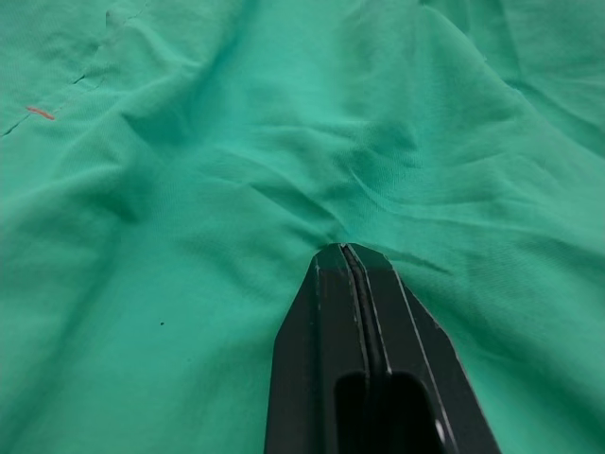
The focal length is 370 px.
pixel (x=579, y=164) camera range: 0.103 metres.
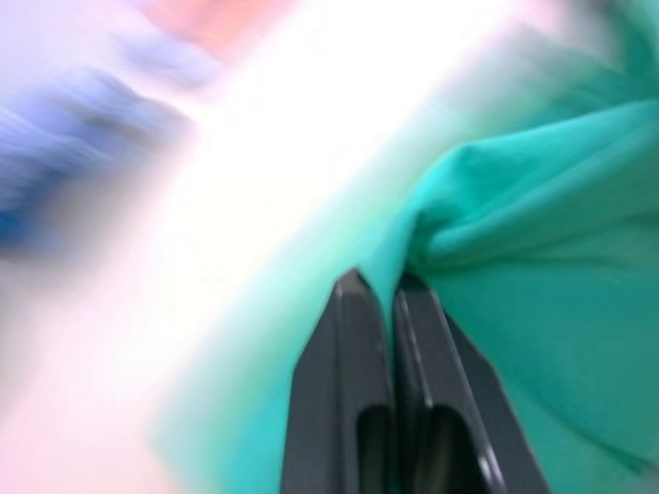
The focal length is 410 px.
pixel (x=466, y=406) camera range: 0.058 metres.
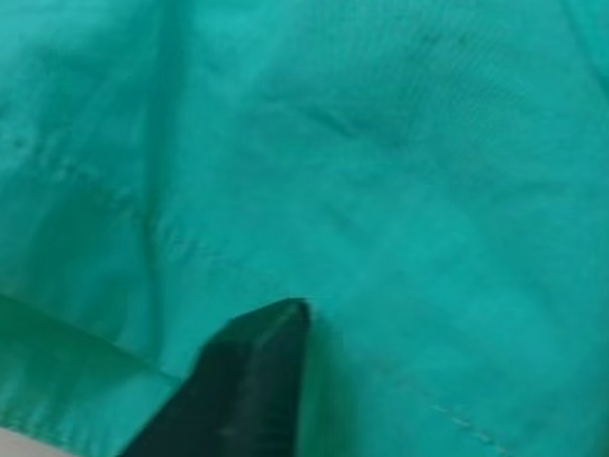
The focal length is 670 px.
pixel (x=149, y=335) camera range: 0.104 metres.
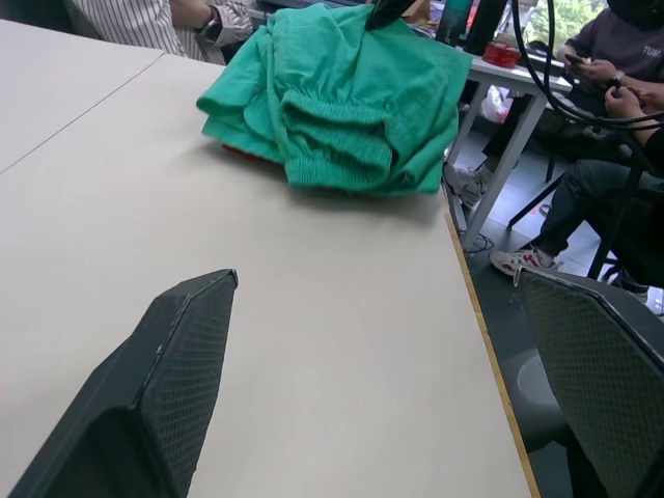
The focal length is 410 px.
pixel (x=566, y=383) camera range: 0.081 metres.
